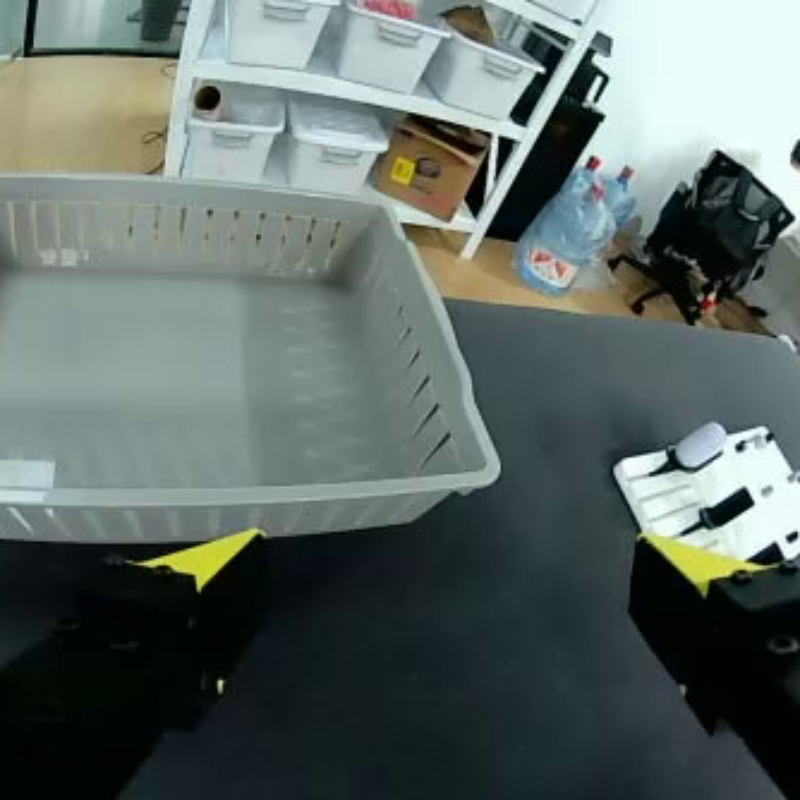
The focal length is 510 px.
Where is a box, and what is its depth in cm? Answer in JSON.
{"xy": [429, 166], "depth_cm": 163.3}
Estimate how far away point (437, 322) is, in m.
0.307
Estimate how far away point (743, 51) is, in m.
1.899
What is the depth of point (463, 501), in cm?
32.0
